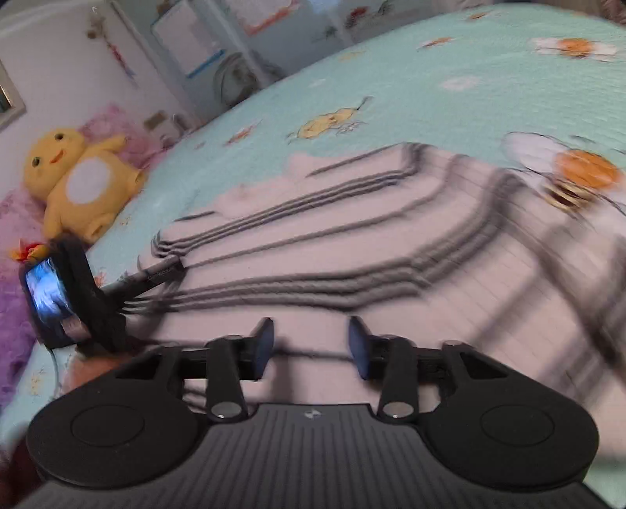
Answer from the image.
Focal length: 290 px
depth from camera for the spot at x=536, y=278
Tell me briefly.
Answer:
About 0.112 m.
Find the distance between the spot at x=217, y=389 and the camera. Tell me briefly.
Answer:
Estimated at 0.064 m.
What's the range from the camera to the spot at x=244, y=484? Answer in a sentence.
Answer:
The depth is 0.036 m.
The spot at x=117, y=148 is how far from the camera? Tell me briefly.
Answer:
Approximately 1.053 m.
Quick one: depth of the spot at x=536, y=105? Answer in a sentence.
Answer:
It's roughly 0.210 m from the lens.
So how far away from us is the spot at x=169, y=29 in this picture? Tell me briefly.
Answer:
Roughly 1.504 m.
